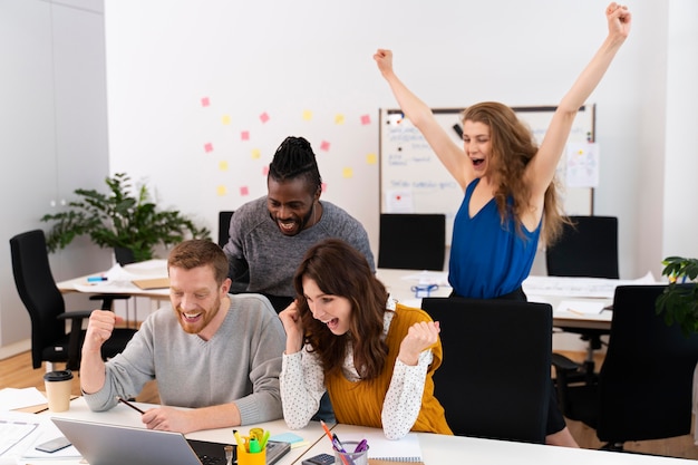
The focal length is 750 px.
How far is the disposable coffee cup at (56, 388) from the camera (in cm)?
213.5
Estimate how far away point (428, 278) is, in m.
4.29
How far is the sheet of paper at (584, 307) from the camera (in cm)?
350.6
